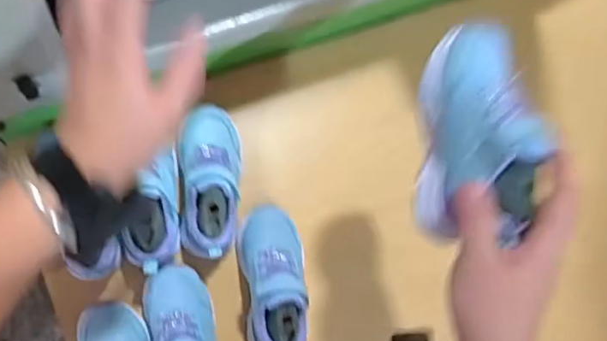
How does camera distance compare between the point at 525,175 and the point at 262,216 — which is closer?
the point at 525,175

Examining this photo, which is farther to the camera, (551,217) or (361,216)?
(361,216)

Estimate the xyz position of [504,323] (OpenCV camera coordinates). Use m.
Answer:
(0.135, 0.106, 0.401)

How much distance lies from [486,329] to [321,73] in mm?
363

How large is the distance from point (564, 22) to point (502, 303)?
514mm

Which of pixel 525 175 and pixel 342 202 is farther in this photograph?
pixel 342 202

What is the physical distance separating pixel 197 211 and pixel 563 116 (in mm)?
512

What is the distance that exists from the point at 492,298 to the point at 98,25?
12.54 inches

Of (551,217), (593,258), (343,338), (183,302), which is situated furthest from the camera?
(593,258)

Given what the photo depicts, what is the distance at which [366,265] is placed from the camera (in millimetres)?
637

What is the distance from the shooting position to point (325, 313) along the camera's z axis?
2.049 feet

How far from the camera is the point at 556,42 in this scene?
2.573ft

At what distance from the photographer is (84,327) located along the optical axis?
521mm

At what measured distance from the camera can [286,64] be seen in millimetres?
662

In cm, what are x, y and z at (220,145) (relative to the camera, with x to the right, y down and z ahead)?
(-9.1, -2.6, 58.0)

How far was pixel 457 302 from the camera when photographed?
0.41 meters

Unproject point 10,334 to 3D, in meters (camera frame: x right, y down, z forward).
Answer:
(-0.692, 0.391, 1.184)

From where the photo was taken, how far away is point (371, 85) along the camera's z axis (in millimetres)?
663

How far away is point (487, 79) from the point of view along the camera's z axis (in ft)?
1.40

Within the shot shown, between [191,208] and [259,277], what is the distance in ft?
0.33

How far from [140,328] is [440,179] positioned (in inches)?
12.81

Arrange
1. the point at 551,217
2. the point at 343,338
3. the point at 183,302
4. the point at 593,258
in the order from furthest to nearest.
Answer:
1. the point at 593,258
2. the point at 343,338
3. the point at 183,302
4. the point at 551,217

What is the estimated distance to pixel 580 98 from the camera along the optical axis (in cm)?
76.8
